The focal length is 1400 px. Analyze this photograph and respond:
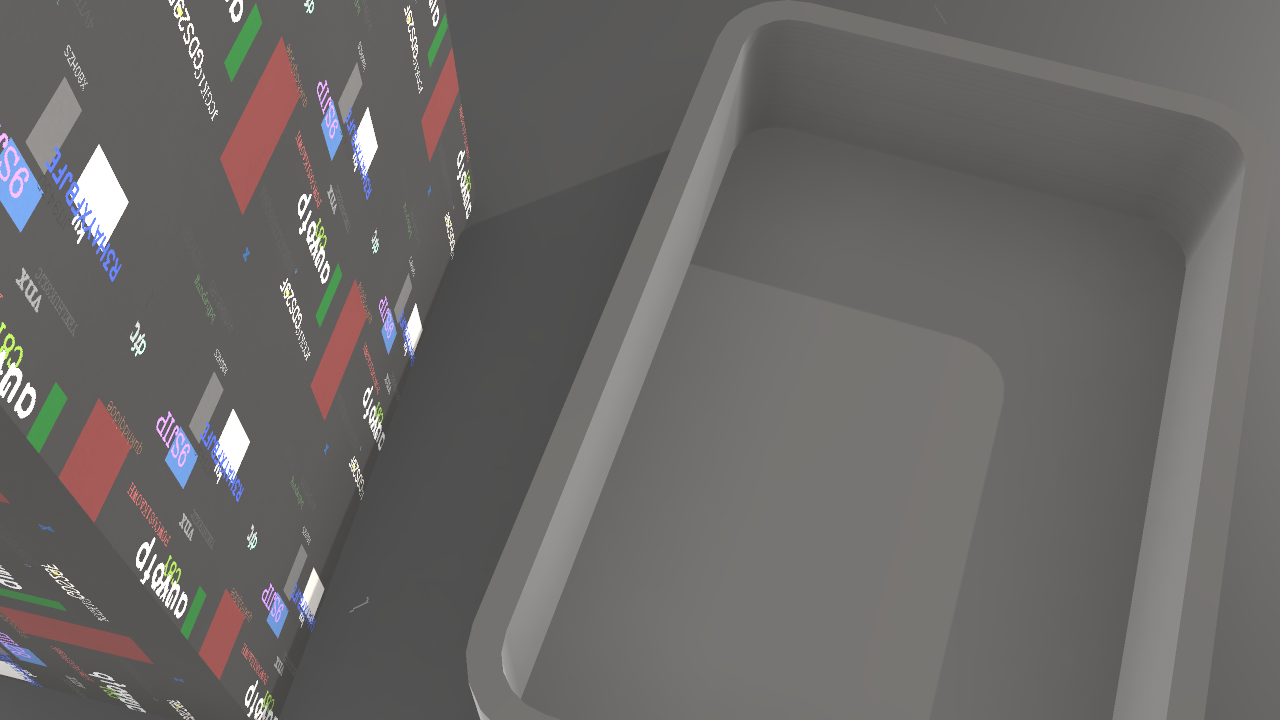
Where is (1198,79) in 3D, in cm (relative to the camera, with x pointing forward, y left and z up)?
(42.4, -16.9, 8.5)

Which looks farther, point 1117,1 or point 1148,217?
point 1117,1

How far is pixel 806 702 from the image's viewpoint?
0.32m

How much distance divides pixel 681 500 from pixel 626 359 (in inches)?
1.62

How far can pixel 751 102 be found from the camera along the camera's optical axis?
0.40 m

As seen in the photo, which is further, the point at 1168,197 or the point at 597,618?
the point at 1168,197

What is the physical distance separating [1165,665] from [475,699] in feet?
0.46

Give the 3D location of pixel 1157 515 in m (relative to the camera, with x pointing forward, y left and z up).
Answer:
(0.333, -0.123, -0.037)

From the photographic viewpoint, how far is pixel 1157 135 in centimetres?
36.5

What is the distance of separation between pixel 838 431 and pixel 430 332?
0.11 m

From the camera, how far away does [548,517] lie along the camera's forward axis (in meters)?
0.30

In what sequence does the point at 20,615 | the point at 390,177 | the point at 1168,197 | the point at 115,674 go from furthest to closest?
the point at 1168,197
the point at 390,177
the point at 115,674
the point at 20,615

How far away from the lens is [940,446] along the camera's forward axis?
35.5cm

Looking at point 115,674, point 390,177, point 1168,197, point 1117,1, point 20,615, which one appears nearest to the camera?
point 20,615

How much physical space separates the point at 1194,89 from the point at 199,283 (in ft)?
1.03

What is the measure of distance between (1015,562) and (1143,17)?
19.6cm

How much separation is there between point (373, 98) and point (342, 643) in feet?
0.42

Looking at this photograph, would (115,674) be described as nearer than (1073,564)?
Yes

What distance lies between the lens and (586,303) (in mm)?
381

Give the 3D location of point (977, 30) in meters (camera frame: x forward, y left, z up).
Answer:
(0.434, -0.105, 0.102)

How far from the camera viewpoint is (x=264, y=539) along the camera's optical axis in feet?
0.95

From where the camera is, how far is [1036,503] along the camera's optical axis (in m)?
0.35

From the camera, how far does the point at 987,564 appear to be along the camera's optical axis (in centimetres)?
33.9
